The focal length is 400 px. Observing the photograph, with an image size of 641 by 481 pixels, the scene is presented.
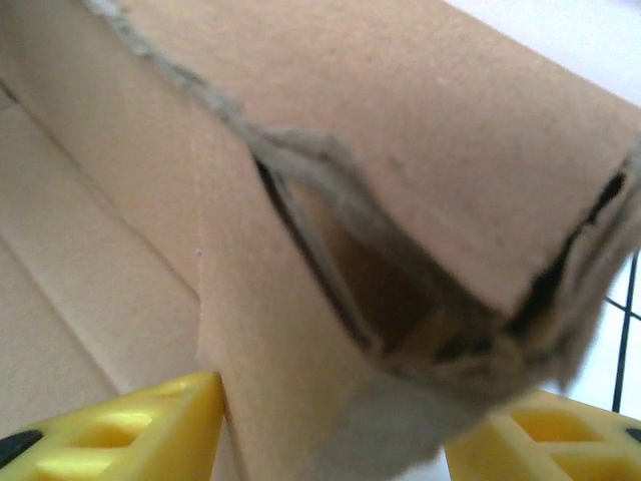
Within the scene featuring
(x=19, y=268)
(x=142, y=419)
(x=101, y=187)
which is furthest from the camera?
(x=101, y=187)

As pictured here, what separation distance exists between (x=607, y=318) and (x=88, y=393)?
0.28 meters

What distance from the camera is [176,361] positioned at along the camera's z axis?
17.3cm

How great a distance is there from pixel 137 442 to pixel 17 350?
14.3 centimetres

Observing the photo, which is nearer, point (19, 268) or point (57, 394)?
point (57, 394)

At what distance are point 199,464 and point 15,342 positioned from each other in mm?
137

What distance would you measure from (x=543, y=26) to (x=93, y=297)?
17.51 inches

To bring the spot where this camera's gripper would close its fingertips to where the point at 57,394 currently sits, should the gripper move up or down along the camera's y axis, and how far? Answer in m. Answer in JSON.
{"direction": "down", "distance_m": 0.025}

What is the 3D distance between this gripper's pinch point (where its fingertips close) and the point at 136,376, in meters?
0.11

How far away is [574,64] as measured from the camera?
0.38 meters

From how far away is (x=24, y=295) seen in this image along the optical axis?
179 millimetres

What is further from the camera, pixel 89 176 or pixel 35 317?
pixel 89 176

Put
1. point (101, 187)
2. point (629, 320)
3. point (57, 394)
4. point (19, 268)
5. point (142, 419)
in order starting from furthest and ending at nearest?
point (629, 320) → point (101, 187) → point (19, 268) → point (57, 394) → point (142, 419)

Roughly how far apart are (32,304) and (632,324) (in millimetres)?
324

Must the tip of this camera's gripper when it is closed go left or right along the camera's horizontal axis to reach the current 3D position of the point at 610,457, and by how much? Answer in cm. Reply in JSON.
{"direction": "right", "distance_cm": 3.9}

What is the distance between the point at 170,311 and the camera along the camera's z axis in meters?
0.19

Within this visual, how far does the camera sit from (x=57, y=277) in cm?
18.7

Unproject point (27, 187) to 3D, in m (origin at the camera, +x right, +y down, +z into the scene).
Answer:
(-0.161, -0.031, 0.215)

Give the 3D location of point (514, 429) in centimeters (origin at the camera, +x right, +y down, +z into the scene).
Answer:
(3.1, 3.0, 6.3)

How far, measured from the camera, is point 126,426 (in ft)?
0.23

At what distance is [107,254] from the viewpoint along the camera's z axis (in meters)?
0.20

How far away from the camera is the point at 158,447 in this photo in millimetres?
61

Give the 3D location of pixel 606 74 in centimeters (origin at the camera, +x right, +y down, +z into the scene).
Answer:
(27.0, -16.0, 36.9)

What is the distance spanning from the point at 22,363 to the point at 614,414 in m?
0.20

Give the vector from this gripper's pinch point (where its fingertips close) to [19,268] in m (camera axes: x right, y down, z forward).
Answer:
(-0.145, -0.023, 0.093)

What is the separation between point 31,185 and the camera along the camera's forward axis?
0.22 meters

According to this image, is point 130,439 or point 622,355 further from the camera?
point 622,355
